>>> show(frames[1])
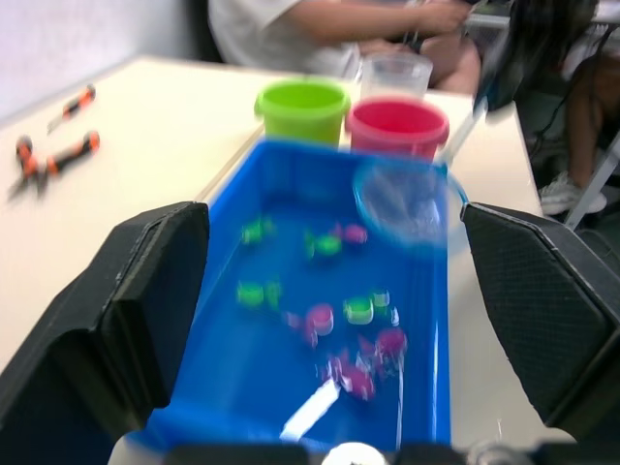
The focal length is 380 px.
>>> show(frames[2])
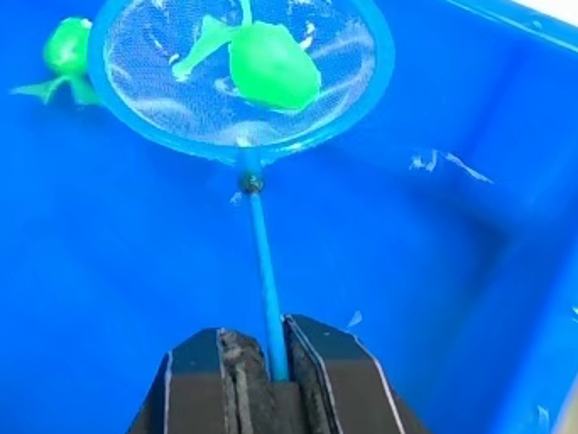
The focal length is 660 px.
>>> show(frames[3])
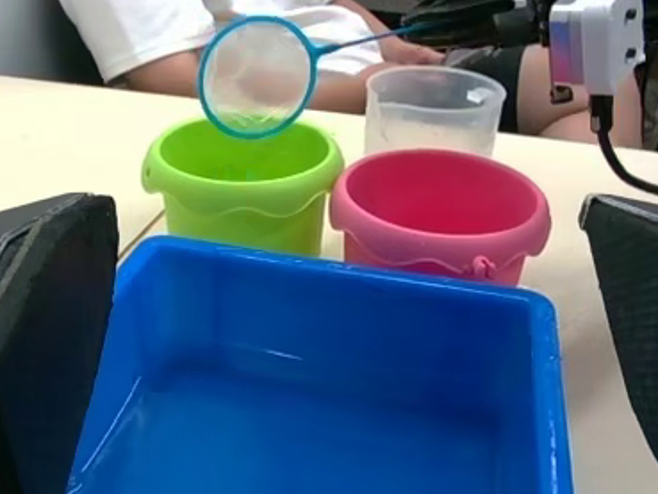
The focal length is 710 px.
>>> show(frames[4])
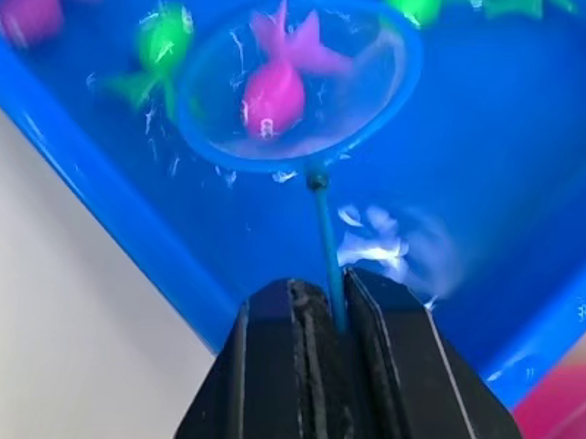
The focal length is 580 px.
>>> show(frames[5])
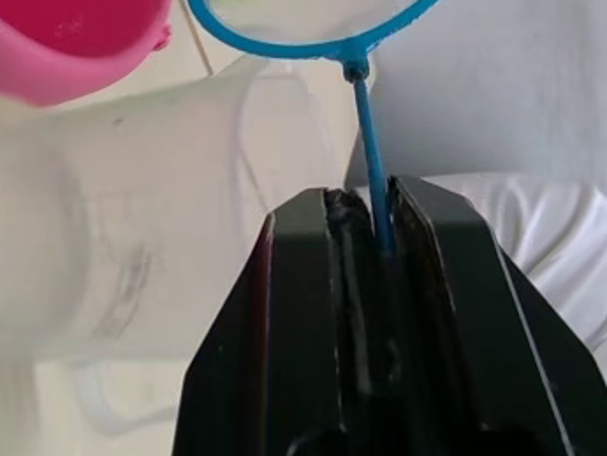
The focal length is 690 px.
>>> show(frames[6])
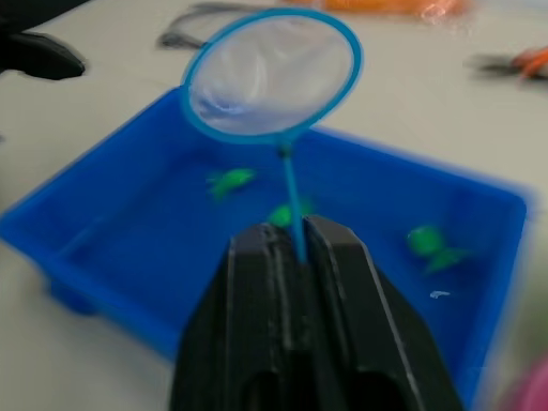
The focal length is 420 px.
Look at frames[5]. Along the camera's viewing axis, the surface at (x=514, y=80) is 31.5 inches out.
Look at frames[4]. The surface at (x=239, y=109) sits 7.0 inches from the camera.
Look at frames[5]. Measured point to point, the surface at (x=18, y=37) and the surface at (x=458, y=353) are 4.4 inches apart.
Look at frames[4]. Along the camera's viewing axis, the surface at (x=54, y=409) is 7.6 inches out.
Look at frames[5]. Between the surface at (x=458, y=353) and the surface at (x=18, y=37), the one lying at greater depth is the surface at (x=18, y=37).
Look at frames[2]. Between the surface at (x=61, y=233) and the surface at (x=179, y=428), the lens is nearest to the surface at (x=179, y=428).
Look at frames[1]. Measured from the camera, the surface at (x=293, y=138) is 16.3 inches away.
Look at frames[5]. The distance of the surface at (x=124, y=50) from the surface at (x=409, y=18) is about 2.7 inches.
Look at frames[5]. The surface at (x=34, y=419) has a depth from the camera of 10.3 inches.
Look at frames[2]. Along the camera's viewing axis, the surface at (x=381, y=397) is 2.7 inches out.
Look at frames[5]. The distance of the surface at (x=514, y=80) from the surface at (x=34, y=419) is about 26.9 inches.
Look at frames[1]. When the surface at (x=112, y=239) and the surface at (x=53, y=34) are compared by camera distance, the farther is the surface at (x=53, y=34).
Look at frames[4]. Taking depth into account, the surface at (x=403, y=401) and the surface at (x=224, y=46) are 6.0 inches apart.
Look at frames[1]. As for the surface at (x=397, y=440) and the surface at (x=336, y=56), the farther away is the surface at (x=336, y=56).
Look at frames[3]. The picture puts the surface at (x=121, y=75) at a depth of 32.7 inches.
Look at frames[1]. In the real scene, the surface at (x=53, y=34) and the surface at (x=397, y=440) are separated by 31.5 inches, point to point.
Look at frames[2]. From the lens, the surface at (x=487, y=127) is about 8.7 inches away.
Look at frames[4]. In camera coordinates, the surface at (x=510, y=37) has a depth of 8.6 inches.
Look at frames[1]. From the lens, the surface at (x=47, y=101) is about 25.3 inches away.
